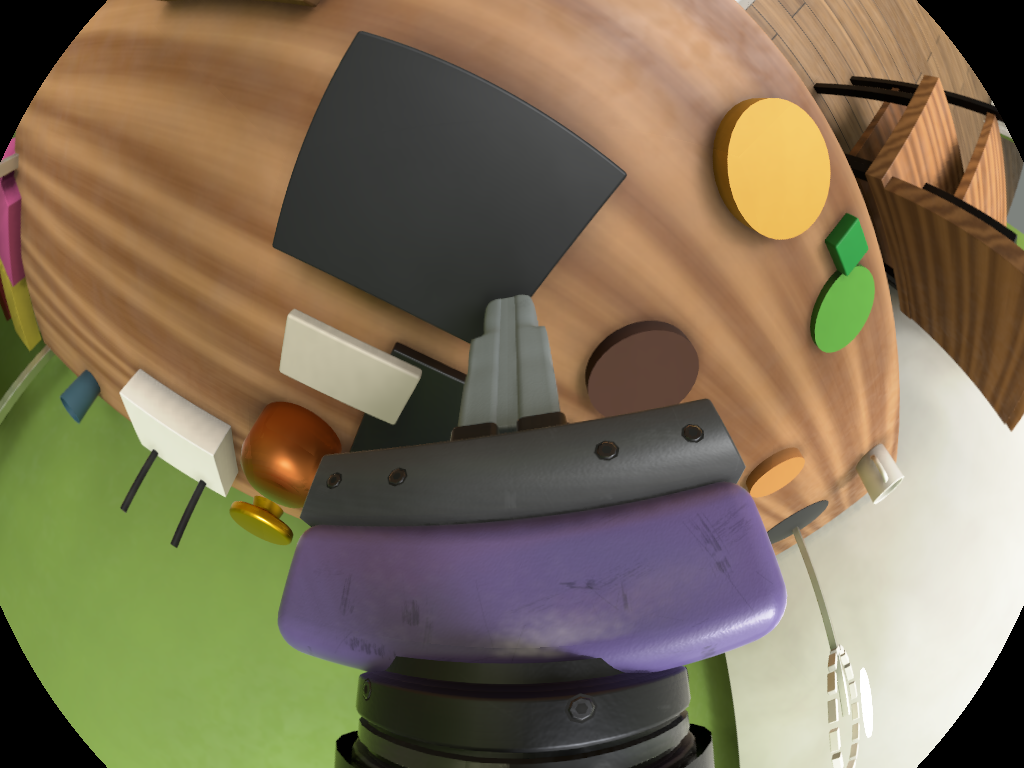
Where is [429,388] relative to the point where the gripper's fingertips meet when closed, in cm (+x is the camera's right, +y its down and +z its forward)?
(-6.6, 3.1, 10.9)

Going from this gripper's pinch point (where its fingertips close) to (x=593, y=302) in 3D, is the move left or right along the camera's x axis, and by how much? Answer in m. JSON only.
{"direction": "right", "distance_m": 0.056}

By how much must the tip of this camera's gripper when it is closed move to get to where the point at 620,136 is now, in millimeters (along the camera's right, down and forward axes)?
(62, -116, 0)

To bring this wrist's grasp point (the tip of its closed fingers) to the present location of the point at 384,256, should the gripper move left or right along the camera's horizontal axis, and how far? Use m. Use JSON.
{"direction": "left", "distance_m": 0.064}

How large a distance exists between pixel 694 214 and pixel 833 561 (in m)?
1.195

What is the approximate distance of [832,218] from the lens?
0.160m

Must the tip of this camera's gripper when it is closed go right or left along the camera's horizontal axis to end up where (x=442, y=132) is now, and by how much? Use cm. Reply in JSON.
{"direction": "left", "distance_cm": 3.0}

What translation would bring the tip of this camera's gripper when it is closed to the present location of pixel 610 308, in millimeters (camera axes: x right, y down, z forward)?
(69, -26, 77)

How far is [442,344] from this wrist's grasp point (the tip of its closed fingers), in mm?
111

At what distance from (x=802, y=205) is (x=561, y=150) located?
18.4 centimetres

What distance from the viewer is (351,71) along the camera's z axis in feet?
0.286

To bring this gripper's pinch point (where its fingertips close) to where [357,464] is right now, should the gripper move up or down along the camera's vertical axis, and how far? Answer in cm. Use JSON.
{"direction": "down", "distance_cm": 4.6}

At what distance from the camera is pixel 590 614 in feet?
0.127

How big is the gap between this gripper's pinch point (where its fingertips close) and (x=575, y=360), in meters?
0.118

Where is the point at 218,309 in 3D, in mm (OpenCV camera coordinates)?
(-262, -67, 214)

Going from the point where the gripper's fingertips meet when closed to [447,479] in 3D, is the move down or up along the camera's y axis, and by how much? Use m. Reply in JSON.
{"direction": "down", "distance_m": 0.046}

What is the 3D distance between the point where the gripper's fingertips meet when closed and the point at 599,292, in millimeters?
98

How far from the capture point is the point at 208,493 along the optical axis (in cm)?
46.7

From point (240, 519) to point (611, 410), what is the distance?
35.2 centimetres

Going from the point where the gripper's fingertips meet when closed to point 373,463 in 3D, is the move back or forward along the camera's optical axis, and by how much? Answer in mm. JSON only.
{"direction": "back", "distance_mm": 80}
